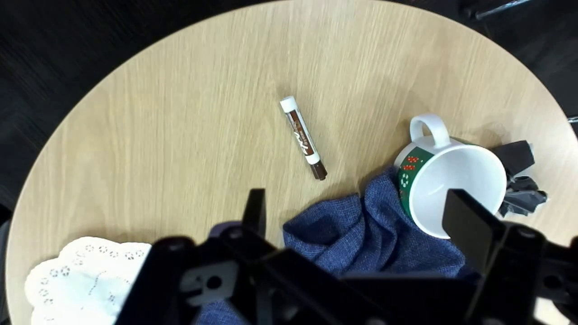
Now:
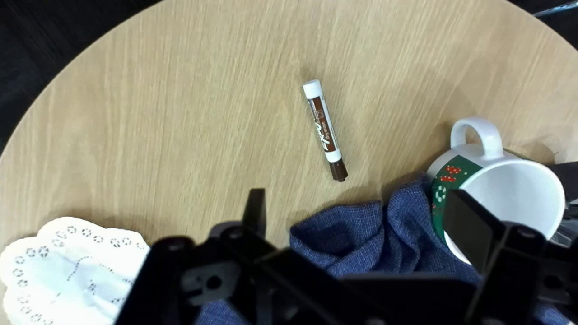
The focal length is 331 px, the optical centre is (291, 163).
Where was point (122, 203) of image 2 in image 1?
[132, 220]
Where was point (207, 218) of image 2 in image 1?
[208, 225]
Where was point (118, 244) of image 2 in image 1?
[132, 257]
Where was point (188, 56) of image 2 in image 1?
[180, 87]
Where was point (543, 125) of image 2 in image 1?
[487, 114]
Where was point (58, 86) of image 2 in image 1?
[70, 123]
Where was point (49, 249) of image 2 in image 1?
[70, 268]
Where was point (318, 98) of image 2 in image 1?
[294, 111]
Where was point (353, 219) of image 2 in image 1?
[336, 211]
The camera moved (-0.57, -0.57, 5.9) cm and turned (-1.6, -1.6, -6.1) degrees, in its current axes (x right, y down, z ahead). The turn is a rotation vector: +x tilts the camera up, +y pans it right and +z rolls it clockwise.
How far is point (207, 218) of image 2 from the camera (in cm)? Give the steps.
Same point in image 1: (208, 225)
Lens distortion: small
With the camera's turn undone = (208, 225) rotated by (1.6, 1.6, 6.1) degrees = (213, 207)
Shift in y = 207 - 218 = -11 px
Pixels from centre = 207 - 163 = 44 px
Depth = (focal length * move down - pixels from centre * move ahead) / shift = (331 * (-0.57) - 44 * 5.9) / (-11) = (-188.67 - 259.6) / (-11) = -448.27 / (-11) = 40.8 cm
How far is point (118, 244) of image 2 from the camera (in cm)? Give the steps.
Same point in image 1: (132, 257)
Lens distortion: small
With the camera's turn undone = (132, 257) rotated by (1.6, 1.6, 6.1) degrees = (136, 229)
Shift in x = 136 - 118 = 18 px
Pixels from centre = 136 - 291 = -155 px
Depth = (focal length * move right - pixels from centre * move ahead) / shift = (331 * (-0.57) - (-155) * 5.9) / 18 = (-188.67 - (-914.5)) / 18 = 725.83 / 18 = 40.3 cm
